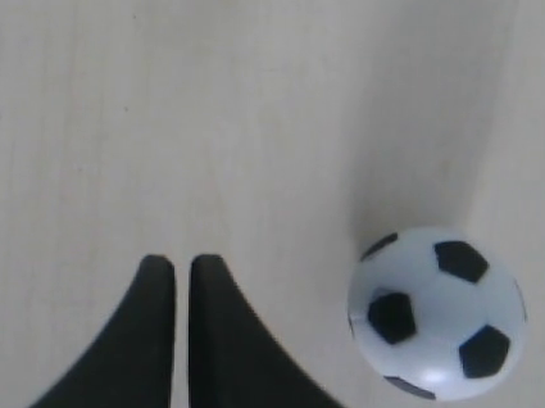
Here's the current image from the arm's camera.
Which side of the fingers is the soccer ball at [437, 313] on, and how far over?
(1) right by 4.7 cm
(2) left by 4.7 cm
Answer: (1) right by 4.7 cm
